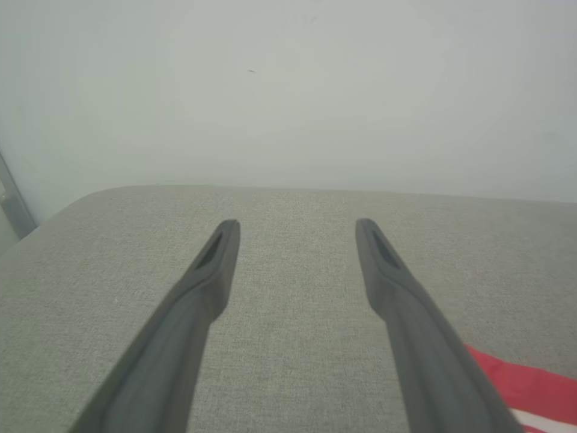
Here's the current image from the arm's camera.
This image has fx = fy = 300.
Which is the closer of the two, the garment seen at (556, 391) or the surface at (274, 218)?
the garment seen at (556, 391)
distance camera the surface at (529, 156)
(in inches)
24.4 inches
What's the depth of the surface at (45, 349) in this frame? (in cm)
25.5 centimeters
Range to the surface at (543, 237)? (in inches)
14.5 inches
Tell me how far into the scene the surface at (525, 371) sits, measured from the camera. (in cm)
22.2 centimeters
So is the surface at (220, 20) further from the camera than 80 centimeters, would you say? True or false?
false
